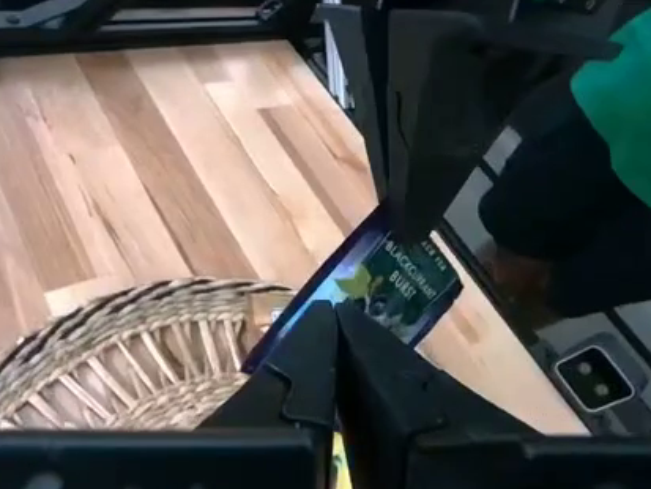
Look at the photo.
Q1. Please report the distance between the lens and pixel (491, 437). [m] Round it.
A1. 0.06 metres.

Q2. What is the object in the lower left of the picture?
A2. It is a woven wicker basket.

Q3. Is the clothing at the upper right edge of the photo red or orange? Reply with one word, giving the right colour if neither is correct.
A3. Green

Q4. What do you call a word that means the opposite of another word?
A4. An antonym

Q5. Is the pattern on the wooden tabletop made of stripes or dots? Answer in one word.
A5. Stripes

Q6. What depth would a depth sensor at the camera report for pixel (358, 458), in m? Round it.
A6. 0.08 metres.

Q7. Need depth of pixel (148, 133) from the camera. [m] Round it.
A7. 0.38 metres.

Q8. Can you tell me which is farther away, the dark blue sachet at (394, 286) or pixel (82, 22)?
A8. Pixel (82, 22).

